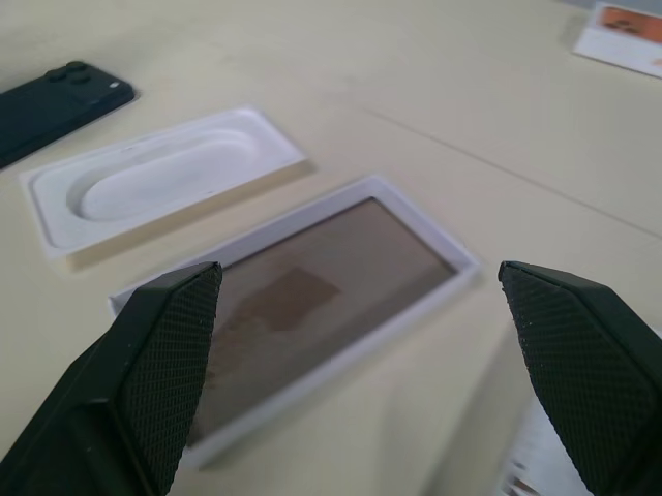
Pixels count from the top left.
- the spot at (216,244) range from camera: 24.7 cm
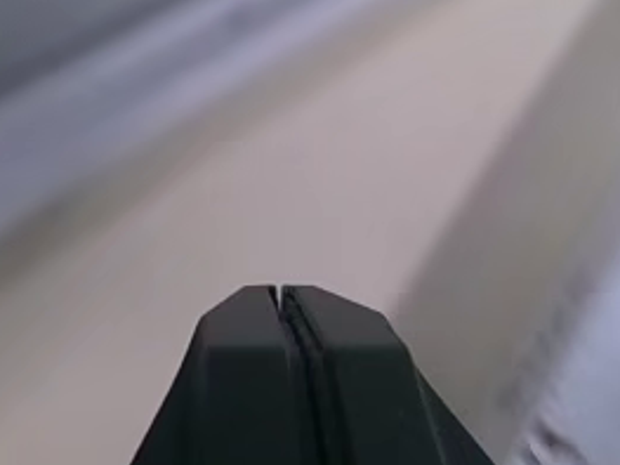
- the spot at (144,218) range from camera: 15.8 cm
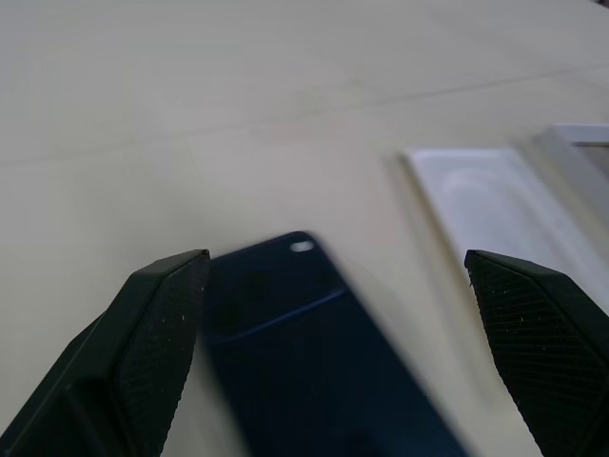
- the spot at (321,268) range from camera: 18.4 cm
